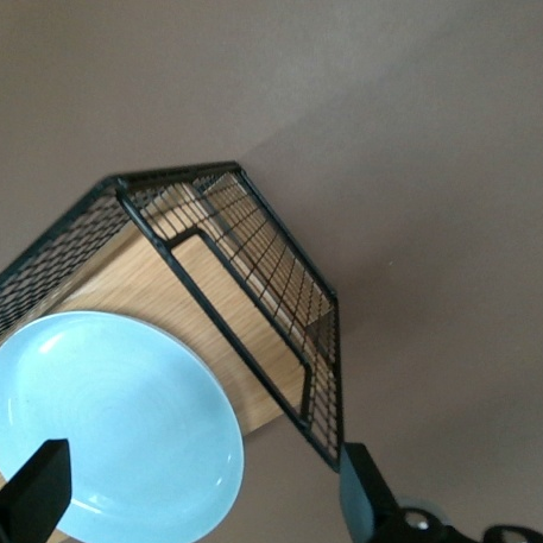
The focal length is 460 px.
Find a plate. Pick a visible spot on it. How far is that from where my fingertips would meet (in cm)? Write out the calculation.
Where the fingertips would meet: pixel (210, 454), depth: about 16.4 cm
Plate: pixel (103, 380), depth: about 29.7 cm
Forward = object depth - fingertip depth = 29.7 - 16.4 = 13.3 cm
Right of the fingertips: about -7.8 cm
Down from the fingertips: about 0.1 cm
Total distance = sqrt(forward^2 + right^2 + down^2) = sqrt(13.3^2 + (-7.8)^2 + 0.1^2) = 15.4 cm
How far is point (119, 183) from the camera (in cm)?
18.1
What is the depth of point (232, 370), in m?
0.286
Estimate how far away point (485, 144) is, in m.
0.366
